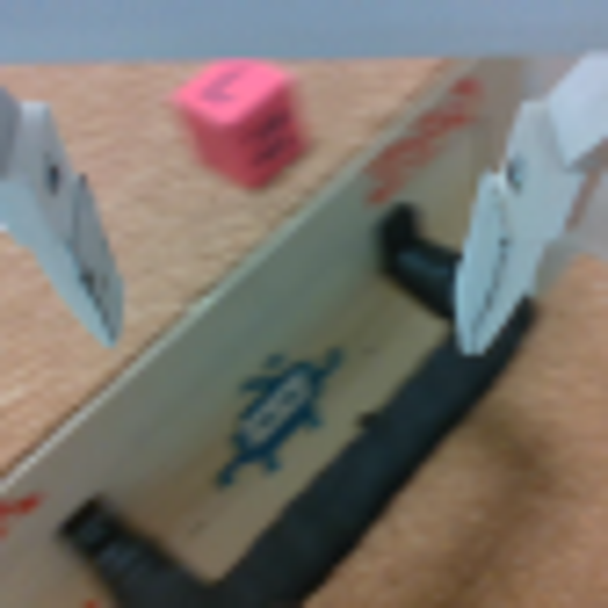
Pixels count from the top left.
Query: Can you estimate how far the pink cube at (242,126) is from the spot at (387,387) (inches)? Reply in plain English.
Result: distance from the spot at (387,387) to the pink cube at (242,126) is roughly 8.4 in
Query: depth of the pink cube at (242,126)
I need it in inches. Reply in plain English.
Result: The pink cube at (242,126) appears at a camera distance of 11.0 in.
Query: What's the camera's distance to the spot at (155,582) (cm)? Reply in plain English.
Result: Measured from the camera, the spot at (155,582) is 29.8 cm away.
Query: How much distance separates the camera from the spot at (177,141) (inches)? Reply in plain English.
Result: The spot at (177,141) has a depth from the camera of 13.3 in.
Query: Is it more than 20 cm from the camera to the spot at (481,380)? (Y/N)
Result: Y
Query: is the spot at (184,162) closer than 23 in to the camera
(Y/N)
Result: Y
